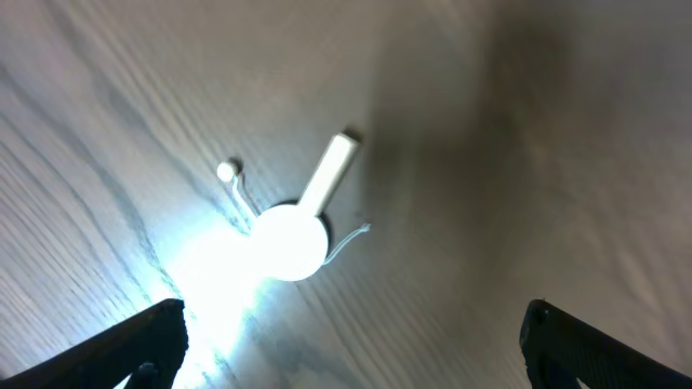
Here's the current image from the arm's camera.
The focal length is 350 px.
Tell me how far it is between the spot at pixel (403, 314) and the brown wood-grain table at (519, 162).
They're about 0.131 metres apart.
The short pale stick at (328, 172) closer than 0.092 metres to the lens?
No.
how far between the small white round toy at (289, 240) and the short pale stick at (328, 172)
About 0.051 metres.
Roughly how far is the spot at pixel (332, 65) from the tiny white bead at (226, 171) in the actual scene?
My estimate is 0.097 metres.
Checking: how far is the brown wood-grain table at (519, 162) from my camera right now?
0.236 metres.
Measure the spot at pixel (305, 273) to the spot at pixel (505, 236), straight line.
About 0.138 metres apart.
